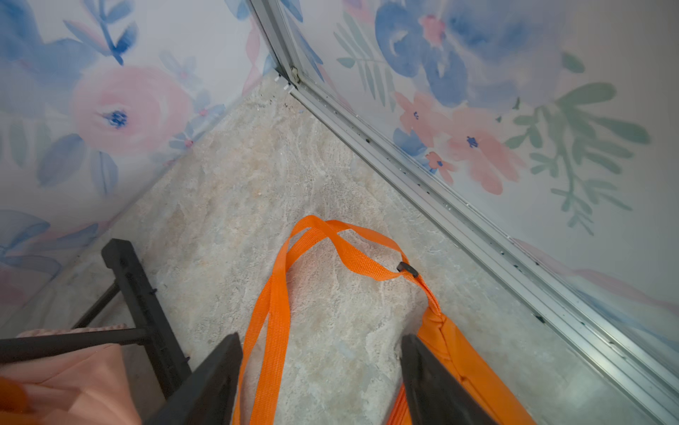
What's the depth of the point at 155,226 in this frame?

I'd estimate 36.7cm.

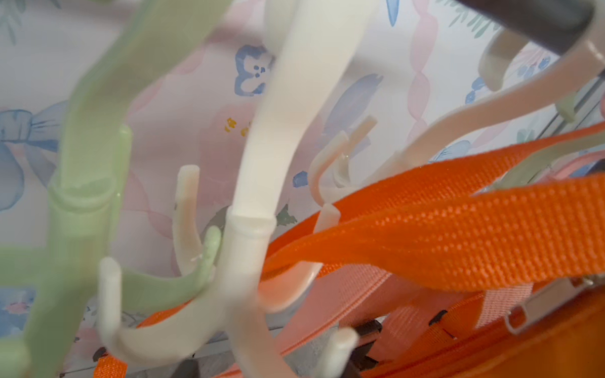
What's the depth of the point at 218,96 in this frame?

I'd estimate 33.6cm.

